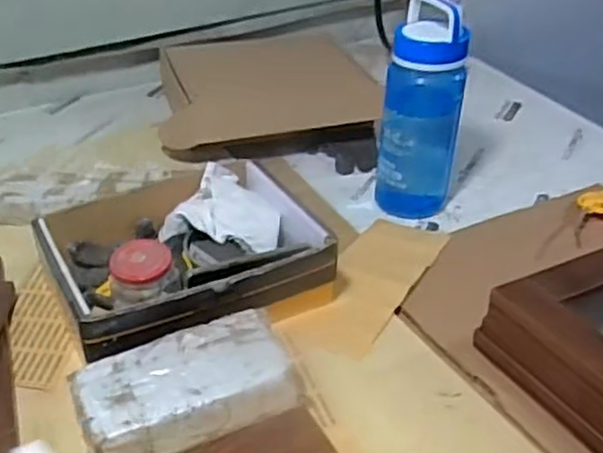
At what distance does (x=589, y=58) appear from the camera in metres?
1.768

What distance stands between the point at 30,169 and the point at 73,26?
1.426 feet

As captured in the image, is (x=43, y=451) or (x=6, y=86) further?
(x=6, y=86)

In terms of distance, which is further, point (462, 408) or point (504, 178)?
point (504, 178)

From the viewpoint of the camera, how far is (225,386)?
668mm

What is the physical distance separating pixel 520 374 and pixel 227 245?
1.195 feet

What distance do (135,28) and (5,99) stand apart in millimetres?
302

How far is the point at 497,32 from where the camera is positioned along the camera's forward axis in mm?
1800

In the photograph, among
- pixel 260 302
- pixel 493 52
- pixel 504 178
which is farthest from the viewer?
pixel 493 52

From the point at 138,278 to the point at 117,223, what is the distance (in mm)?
170

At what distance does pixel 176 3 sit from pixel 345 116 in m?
0.460

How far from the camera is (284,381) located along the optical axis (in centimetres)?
67.0

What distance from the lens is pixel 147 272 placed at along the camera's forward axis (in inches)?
29.50

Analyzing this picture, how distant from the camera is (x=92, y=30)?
1415 millimetres

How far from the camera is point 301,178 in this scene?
113.2 cm

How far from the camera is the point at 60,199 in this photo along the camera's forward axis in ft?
3.204

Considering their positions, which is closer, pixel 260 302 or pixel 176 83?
pixel 260 302

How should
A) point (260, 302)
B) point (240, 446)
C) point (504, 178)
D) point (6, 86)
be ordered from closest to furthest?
point (240, 446), point (260, 302), point (504, 178), point (6, 86)

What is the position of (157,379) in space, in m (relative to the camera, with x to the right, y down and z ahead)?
(-0.139, 0.149, 0.670)

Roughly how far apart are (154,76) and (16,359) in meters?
0.756

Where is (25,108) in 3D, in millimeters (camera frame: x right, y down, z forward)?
(-516, -220, 1302)

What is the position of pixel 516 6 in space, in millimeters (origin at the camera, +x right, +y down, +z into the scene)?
(496, -510, 1755)

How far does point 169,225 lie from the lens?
2.873 feet
